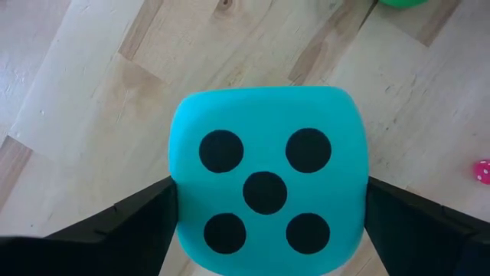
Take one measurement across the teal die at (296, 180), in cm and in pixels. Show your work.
True size: about 7.4 cm
Opposite edges: (175, 180), (367, 180)
Size in pixels = 367 - 175 = 192 px
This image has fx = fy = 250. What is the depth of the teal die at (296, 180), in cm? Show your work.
Distance = focal length * true size / size in pixels = 250 * 7.4 / 192 = 9.6 cm
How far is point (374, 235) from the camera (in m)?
0.092
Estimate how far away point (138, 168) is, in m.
0.180
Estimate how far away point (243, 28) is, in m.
0.164
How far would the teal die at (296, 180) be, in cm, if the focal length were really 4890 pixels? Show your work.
Distance = focal length * true size / size in pixels = 4890 * 7.4 / 192 = 188.5 cm
